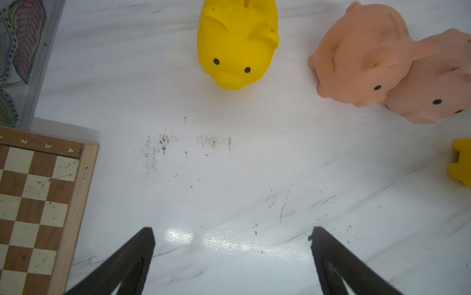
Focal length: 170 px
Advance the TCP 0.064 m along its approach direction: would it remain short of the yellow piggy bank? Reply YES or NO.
YES.
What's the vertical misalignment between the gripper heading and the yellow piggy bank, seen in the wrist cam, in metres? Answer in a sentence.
Jog 0.098 m up.
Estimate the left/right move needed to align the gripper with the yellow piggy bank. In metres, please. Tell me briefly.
Estimate: 0.004 m right.
